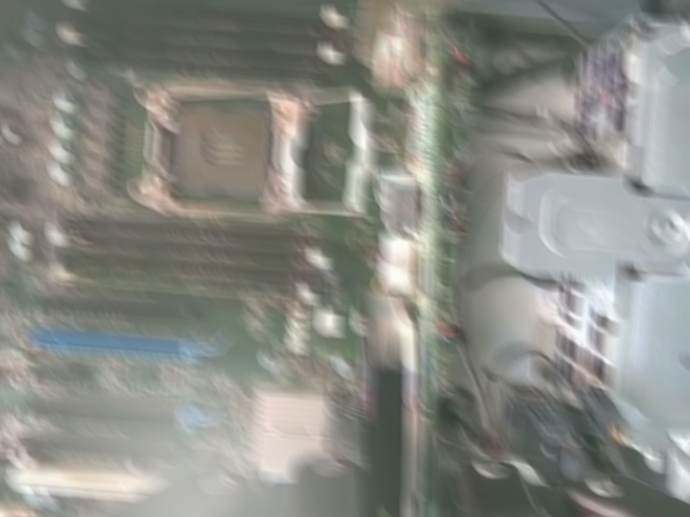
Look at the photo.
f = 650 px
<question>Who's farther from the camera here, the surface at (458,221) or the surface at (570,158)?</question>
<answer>surface at (458,221)</answer>
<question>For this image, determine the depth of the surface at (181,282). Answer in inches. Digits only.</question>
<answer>15.0</answer>
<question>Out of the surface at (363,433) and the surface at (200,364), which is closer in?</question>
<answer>surface at (363,433)</answer>
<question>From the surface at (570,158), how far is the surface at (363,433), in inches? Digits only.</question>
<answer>8.6</answer>
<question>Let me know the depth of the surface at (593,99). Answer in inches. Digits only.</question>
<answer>13.9</answer>
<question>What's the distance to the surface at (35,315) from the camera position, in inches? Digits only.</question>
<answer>15.3</answer>
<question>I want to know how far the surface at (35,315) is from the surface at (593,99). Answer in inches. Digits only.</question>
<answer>13.6</answer>
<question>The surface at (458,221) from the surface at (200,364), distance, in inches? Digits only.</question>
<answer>6.8</answer>
